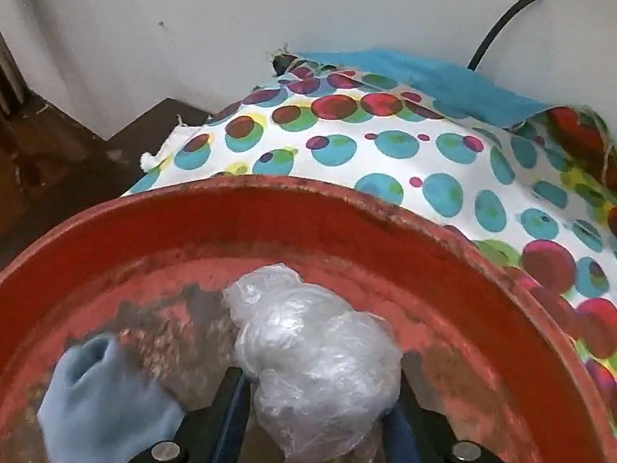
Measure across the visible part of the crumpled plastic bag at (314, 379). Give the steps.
True span ~ 4.1 cm
Opposite edges: (255, 391), (399, 364)
Span in pixels = sqrt((399 - 255)**2 + (391 - 364)**2) = 147 px
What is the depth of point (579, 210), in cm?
19.1
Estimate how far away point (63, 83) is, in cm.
103.6
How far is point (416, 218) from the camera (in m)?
0.151
